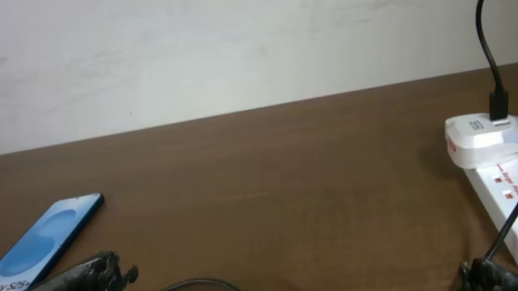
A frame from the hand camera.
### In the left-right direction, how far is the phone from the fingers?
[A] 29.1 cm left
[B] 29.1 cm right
[A]

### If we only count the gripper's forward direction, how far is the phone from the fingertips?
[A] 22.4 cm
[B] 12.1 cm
[A]

